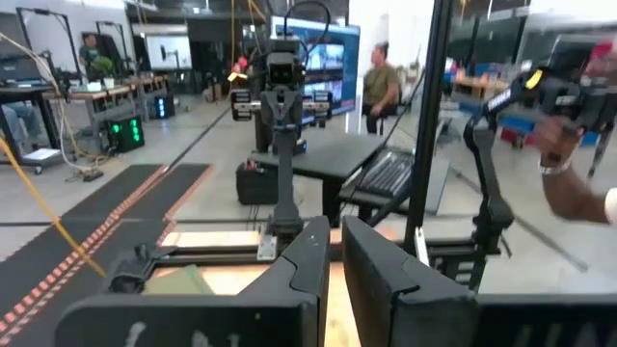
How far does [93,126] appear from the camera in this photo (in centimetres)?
419.9

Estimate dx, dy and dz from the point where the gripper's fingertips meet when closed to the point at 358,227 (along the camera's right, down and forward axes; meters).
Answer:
(0.004, -0.004, -0.017)

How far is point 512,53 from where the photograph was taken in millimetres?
4659

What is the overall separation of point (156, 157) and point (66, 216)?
5.360 feet

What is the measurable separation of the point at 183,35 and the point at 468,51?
482.7 centimetres

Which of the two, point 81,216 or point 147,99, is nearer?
point 81,216

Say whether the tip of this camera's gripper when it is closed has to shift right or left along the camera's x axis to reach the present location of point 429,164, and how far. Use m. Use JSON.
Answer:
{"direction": "right", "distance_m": 0.291}

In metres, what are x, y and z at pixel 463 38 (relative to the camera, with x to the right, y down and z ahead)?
(2.433, -2.210, 4.957)

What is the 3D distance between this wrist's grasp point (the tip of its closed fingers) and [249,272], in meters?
0.805

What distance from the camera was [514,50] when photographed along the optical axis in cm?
463.1

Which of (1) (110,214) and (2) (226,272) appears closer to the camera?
(2) (226,272)

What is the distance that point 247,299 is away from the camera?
3.5 centimetres

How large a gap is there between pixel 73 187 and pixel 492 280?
401.2 cm

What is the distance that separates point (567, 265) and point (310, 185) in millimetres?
2241

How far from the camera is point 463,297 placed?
41 millimetres

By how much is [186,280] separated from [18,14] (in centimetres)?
510.2

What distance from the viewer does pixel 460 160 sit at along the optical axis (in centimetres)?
429.8

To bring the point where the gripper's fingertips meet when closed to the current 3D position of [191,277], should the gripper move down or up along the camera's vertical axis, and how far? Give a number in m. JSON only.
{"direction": "down", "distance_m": 0.246}

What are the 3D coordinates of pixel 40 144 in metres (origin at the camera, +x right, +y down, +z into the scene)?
(-3.584, -0.426, 4.102)

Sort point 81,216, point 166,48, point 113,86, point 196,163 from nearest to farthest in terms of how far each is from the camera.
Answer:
point 81,216 < point 196,163 < point 113,86 < point 166,48

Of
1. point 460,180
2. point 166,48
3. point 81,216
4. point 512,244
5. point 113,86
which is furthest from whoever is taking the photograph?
point 166,48

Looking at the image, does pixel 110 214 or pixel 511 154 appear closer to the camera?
pixel 110 214

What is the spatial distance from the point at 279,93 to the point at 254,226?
2199 millimetres

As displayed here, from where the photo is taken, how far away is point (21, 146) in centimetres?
387.8

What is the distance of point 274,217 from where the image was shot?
855mm

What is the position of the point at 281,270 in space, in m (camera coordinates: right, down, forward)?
(-0.006, 0.020, 0.066)

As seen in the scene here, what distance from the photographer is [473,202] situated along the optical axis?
10.425ft
